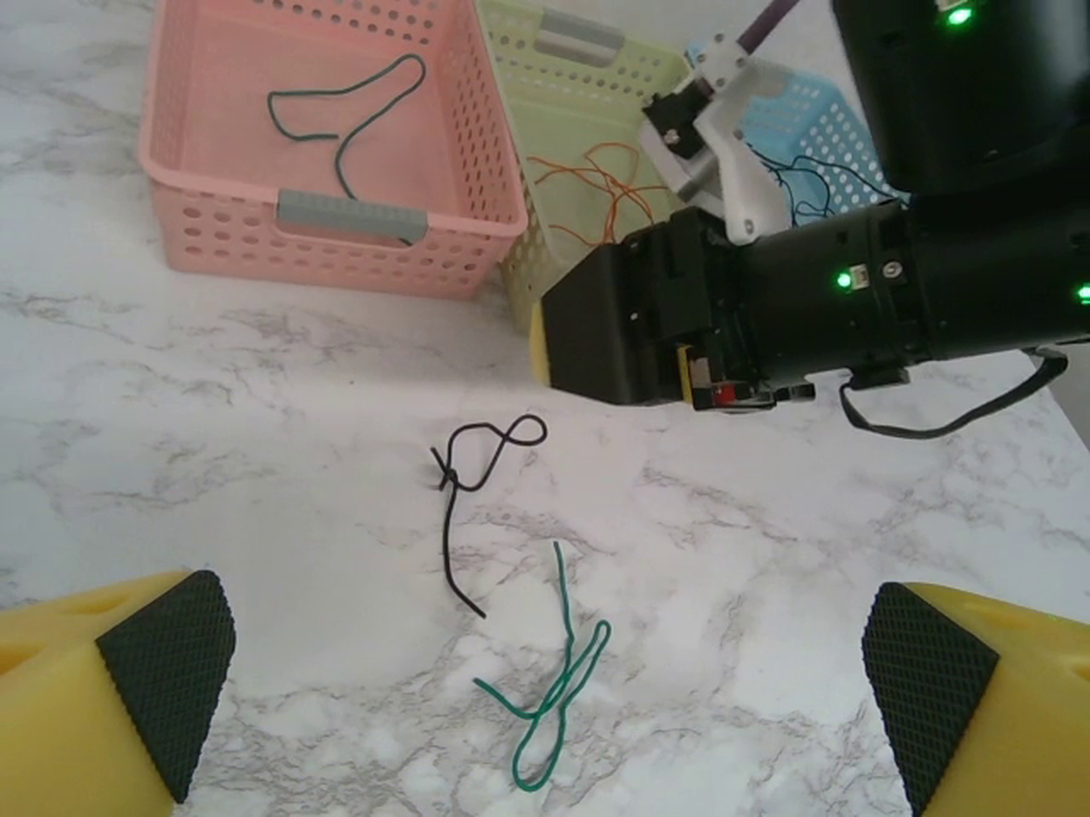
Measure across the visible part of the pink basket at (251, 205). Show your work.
Real span ~ 21.6 cm
Opposite edges: (140, 148), (513, 148)
Span in the image = 513 - 140 = 373 px
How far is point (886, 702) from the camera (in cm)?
9.1
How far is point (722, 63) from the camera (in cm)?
23.6
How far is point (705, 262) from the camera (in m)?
0.218
